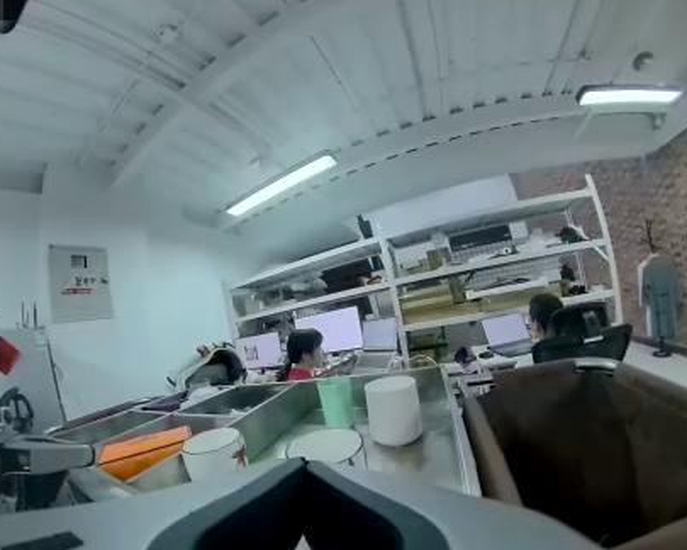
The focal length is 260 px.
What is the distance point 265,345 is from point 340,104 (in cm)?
228.5

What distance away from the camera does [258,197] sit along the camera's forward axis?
2.331 m

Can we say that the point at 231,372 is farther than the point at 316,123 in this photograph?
No

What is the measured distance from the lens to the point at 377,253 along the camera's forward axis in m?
2.896

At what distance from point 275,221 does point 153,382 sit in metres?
2.518

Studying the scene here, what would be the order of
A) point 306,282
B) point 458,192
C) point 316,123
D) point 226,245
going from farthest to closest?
point 458,192, point 306,282, point 226,245, point 316,123

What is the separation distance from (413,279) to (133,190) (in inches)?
105.55

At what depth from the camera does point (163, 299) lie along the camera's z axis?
7.042 feet

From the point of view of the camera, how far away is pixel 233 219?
3.169 m

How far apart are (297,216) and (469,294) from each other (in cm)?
226.7

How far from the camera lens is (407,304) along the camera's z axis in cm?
224.4

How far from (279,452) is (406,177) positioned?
3100mm

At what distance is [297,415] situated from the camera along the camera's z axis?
50.5 cm

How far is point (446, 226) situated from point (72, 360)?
316.3cm

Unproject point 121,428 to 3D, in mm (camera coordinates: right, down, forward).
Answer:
(-559, 363, 419)

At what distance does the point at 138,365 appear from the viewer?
1.568 metres

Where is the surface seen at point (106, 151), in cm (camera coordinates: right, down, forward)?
(-184.1, -112.8, 153.5)

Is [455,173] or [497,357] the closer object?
[497,357]

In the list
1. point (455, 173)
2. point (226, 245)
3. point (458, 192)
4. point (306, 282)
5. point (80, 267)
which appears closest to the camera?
point (80, 267)

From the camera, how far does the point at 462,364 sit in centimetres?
207.4

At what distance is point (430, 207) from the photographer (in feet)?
16.093

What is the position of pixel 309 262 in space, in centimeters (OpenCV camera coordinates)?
(-34.4, -13.4, 262.8)

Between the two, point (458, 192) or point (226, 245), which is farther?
point (458, 192)
